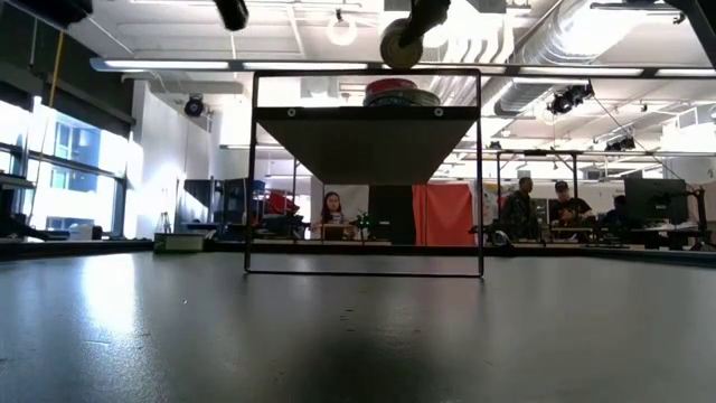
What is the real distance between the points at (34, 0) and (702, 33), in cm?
70.7
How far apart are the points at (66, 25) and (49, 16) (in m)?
0.015
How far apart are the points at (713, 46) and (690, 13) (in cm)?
5.2
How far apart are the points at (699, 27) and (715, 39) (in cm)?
3.1
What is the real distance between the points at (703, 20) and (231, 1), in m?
0.523
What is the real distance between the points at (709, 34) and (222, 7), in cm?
53.6
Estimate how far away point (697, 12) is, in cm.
42.4
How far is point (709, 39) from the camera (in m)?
0.420
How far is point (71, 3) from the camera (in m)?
0.351
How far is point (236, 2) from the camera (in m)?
0.347
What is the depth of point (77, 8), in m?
0.358
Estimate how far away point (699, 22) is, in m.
0.427
